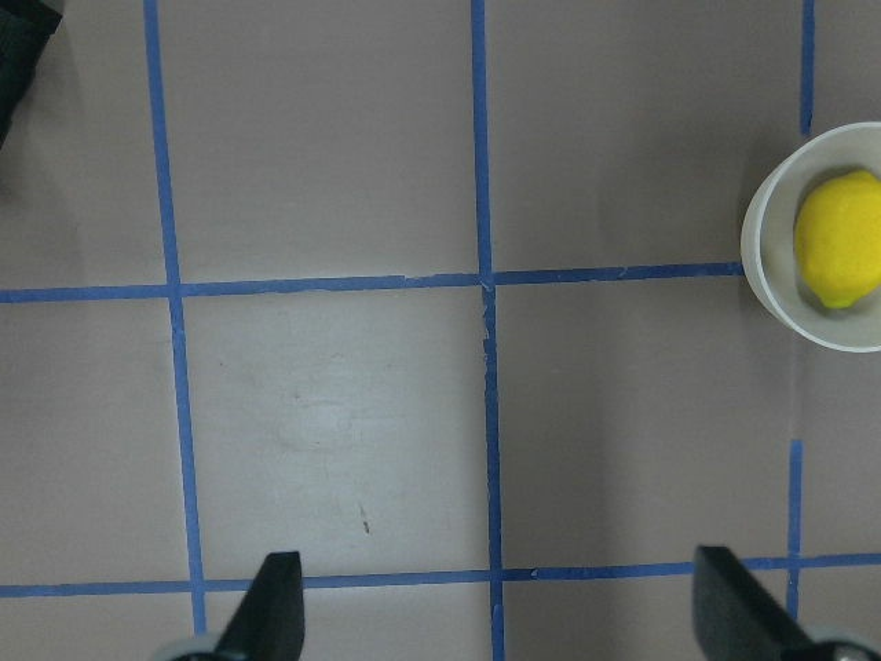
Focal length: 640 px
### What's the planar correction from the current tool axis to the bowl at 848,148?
Go 0.263 m to the right and 0.152 m up.

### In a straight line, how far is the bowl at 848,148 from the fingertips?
The gap is 0.426 m.

